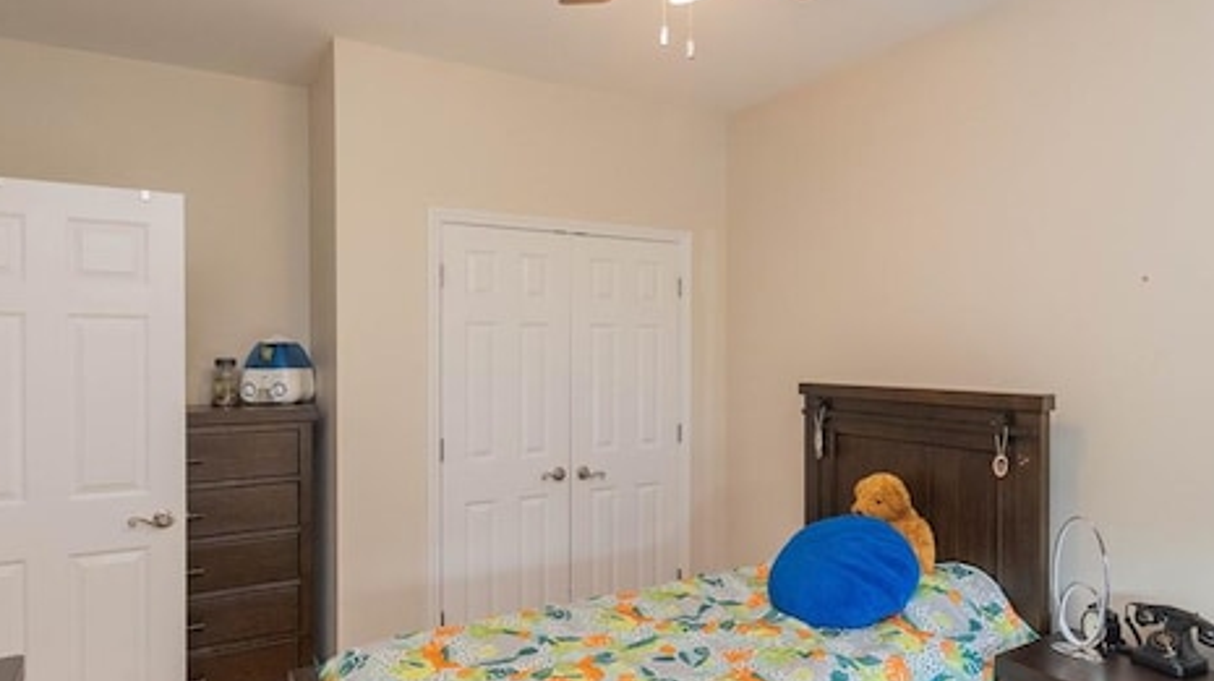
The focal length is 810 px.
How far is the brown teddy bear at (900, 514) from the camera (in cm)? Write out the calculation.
Edges: (853, 487), (936, 558)
True size ≈ 38.0 cm
Size in the image = √((936 − 853)² + (558 − 487)²) = 109 px
Depth = focal length × true size ÷ size in the image = 810 × 38.0 ÷ 109 = 282.4 cm
